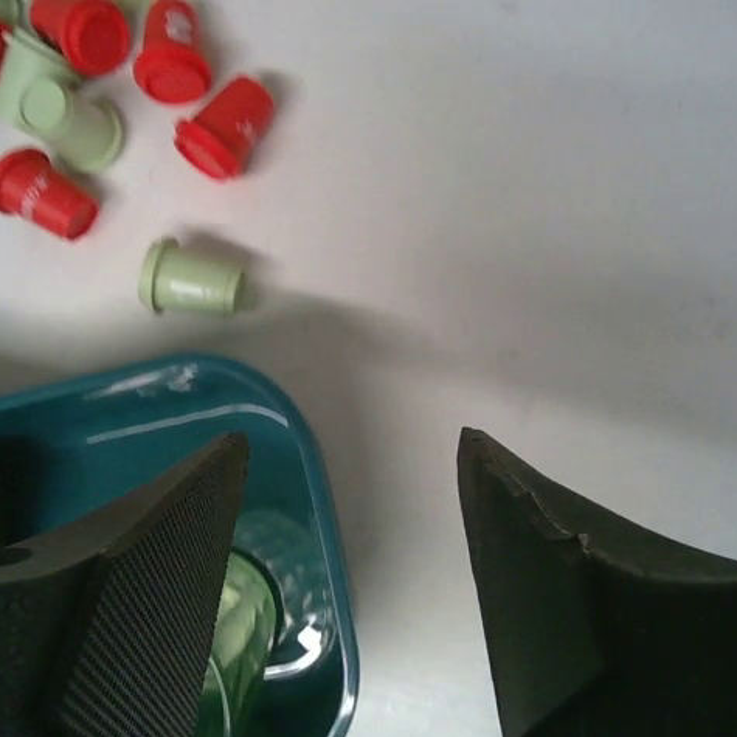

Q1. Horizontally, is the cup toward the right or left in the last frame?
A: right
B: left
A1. B

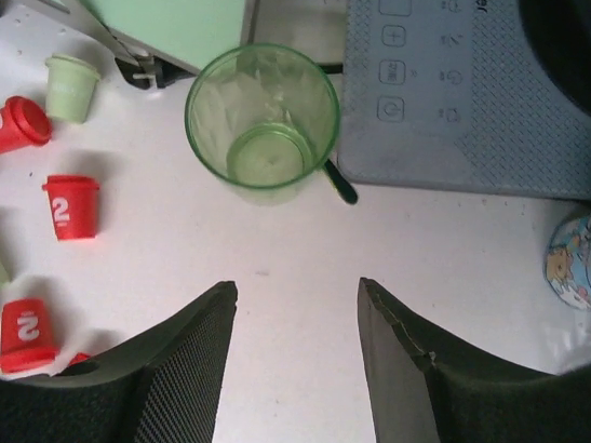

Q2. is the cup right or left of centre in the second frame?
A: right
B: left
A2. B

